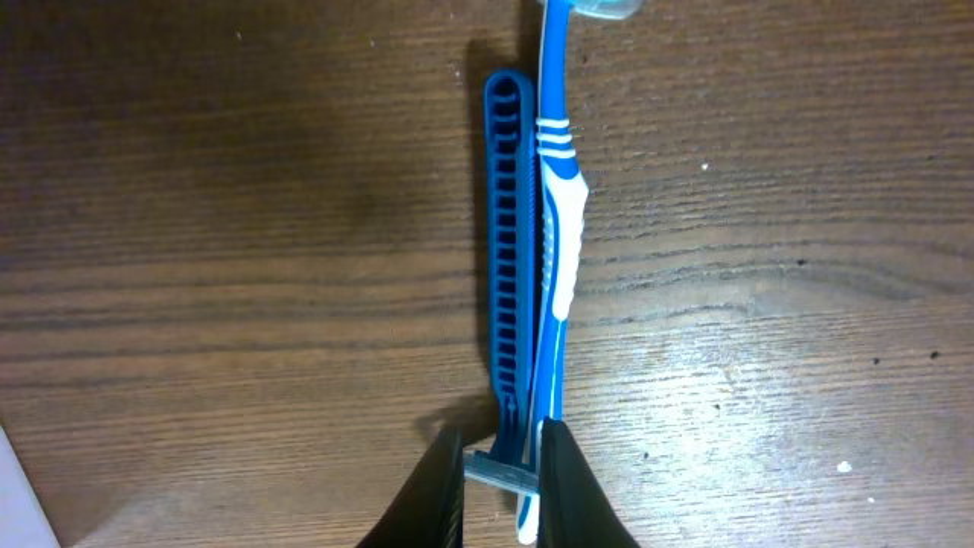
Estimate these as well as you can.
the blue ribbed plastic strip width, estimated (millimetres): 12
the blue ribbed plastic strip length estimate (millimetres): 108
